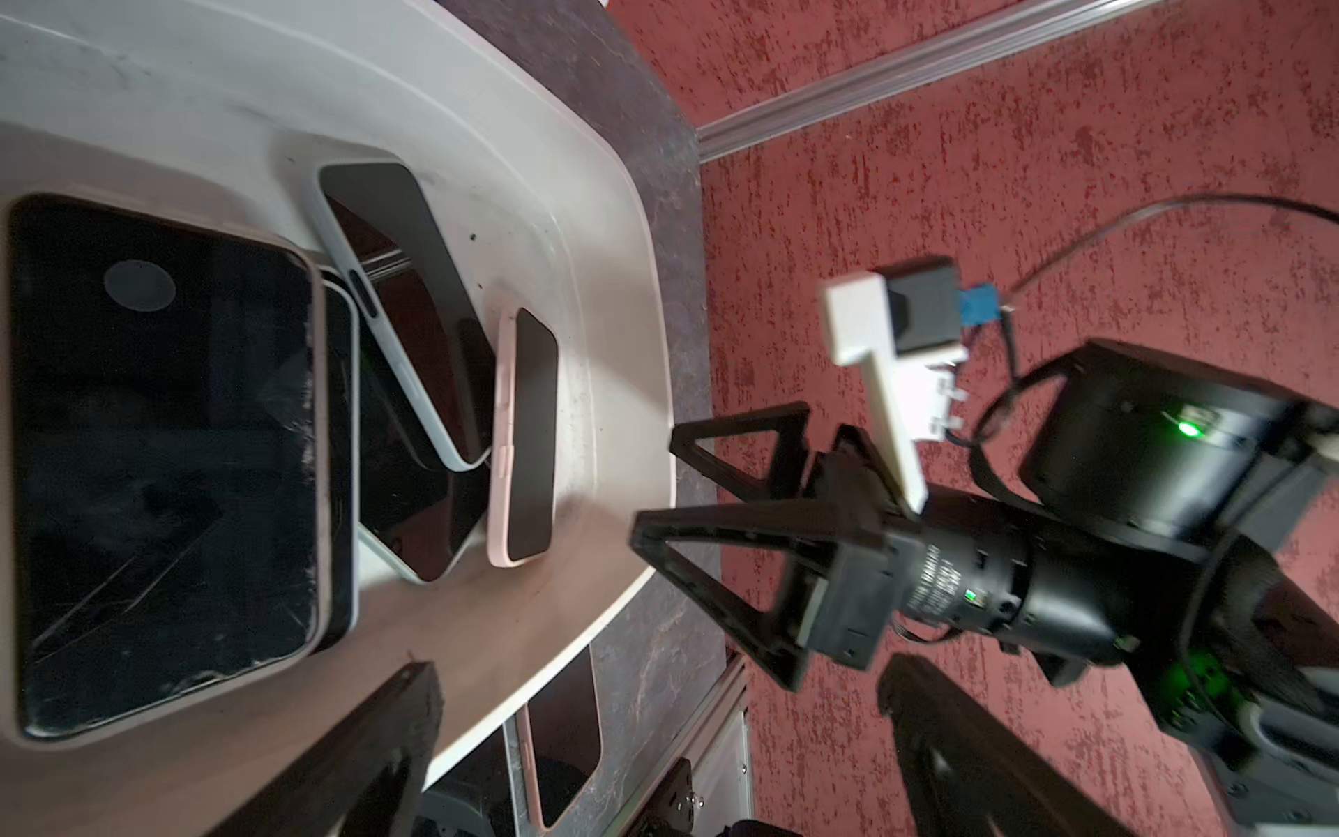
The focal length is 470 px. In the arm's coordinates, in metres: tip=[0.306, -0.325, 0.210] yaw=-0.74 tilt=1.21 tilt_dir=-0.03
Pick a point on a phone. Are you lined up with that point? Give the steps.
Phone: pixel (527, 344)
Spot straight below the gripper: (248, 608)
Offset right in the image: about 0.132 m
Offset up in the image: about 0.133 m
Image right, in the arm's axes = (cos(yaw), sin(yaw)) = (cos(-0.74), sin(-0.74)) = (0.738, -0.674)
Image up, in the arm's axes = (-sin(yaw), cos(yaw)) = (0.674, 0.738)
Move = offset right * image right + offset up * image up = 0.132 * (0.738, -0.674) + 0.133 * (0.674, 0.738) = (0.187, 0.009) m
Target = tip + move = (0.306, -0.325) + (0.187, 0.009) = (0.493, -0.316) m
Distance to move = sqrt(0.187^2 + 0.009^2) = 0.187 m
Lined up (within 0.02 m)? 0.187 >= 0.02, so no
